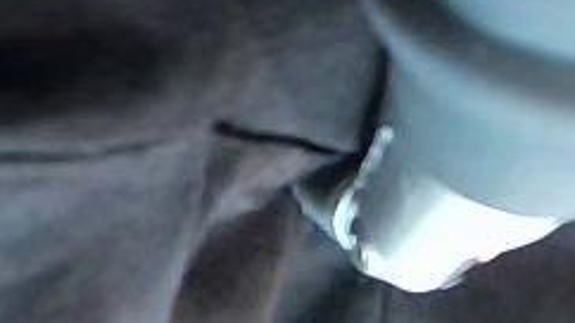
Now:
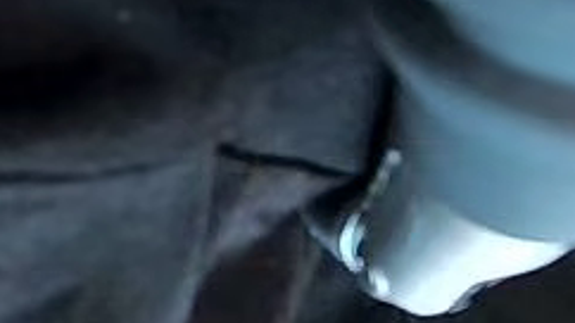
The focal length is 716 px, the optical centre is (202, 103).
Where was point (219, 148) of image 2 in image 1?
moved
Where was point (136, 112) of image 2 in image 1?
moved
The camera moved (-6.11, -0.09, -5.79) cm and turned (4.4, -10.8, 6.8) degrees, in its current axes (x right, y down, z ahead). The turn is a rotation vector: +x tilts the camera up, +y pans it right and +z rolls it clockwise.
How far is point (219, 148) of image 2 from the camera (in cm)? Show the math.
In image 1: it moved, so can't triangulate
Estimated depth ≈ 10.2 cm
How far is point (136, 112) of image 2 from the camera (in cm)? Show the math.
In image 1: it moved, so can't triangulate
Estimated depth ≈ 9.0 cm
